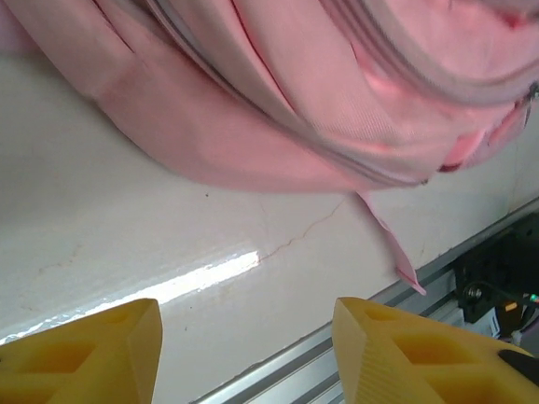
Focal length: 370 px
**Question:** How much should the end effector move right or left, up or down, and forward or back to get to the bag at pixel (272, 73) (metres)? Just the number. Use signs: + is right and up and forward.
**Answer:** +0.008, +0.051, +0.055

